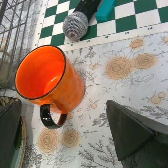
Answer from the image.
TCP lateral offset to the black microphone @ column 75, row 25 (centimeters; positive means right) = 2.3
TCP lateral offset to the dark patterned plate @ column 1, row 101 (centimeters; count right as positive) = -12.2
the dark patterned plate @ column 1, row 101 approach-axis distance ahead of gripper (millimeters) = 85
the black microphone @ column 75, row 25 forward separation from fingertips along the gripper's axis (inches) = 7.5
